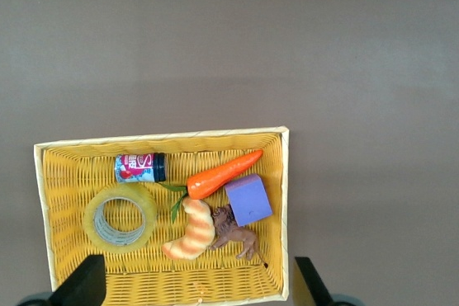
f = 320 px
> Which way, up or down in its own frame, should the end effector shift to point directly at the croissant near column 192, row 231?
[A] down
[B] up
A
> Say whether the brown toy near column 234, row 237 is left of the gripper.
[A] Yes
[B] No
B
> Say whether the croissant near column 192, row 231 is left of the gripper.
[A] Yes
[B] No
A
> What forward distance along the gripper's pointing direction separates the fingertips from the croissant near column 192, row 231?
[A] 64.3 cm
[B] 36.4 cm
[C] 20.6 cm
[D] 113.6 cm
B
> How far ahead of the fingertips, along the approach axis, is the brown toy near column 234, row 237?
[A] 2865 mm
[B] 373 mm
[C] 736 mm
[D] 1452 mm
B
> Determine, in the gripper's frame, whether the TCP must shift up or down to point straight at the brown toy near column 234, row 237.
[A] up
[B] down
B
